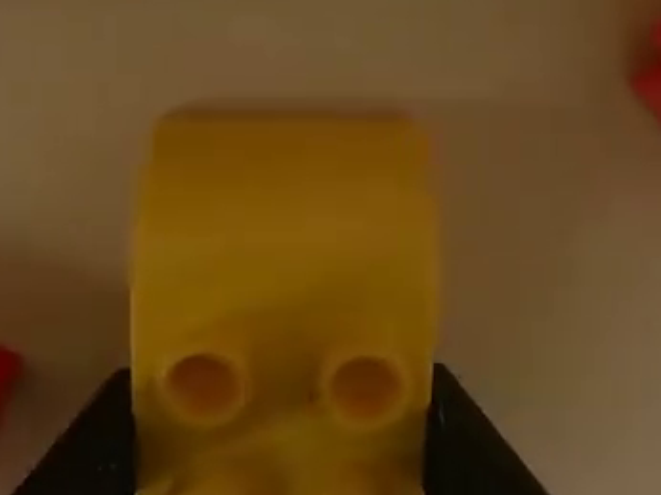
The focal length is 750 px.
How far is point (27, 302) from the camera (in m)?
0.099
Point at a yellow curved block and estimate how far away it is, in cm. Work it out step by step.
Pixel: (285, 291)
Opposite edges: (132, 353), (432, 353)
Size in pixels = 432 - 132 = 300 px
Actual size ≈ 3.2 cm
Depth = focal length × actual size / size in pixels = 750 × 3.2 / 300 = 8.0 cm
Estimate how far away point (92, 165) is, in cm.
9.6
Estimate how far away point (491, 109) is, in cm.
9.4
